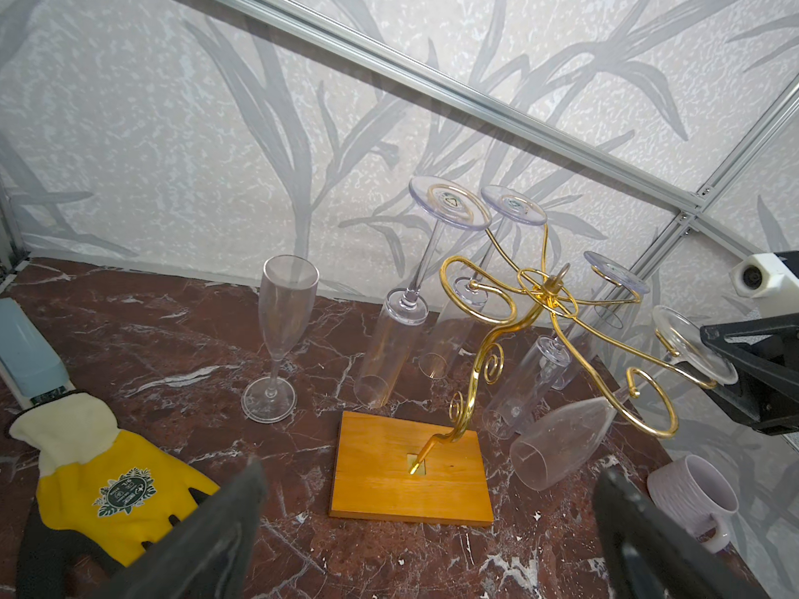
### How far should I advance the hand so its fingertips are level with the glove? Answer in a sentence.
The remaining forward travel before the fingers are even with the glove is 140 mm.

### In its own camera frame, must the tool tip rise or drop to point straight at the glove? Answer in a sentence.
In the camera picture, the jaws need to travel toward the glove by going down.

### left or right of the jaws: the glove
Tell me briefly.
Measured against the claw, the glove lies left.

